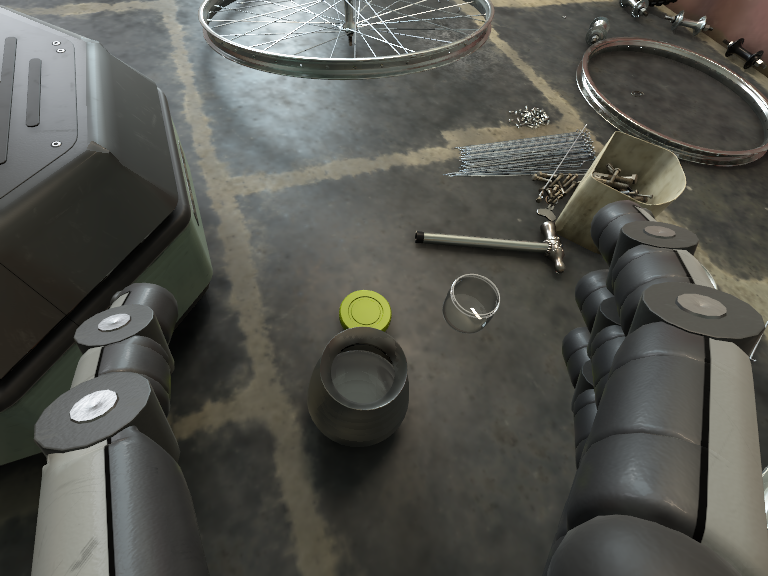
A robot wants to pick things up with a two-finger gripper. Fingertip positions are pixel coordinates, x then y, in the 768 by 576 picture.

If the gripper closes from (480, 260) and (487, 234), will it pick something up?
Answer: Yes

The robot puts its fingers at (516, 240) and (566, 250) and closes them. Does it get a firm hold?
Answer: No

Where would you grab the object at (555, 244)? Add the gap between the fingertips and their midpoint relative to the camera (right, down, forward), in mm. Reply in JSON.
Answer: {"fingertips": [[492, 235], [493, 260]], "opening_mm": 54, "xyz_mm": [182, -67, 675]}

